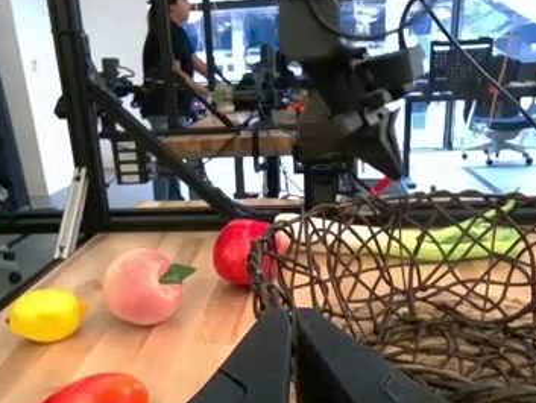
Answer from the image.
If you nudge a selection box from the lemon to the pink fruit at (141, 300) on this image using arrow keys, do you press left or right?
right
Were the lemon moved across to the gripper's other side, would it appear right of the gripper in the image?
yes
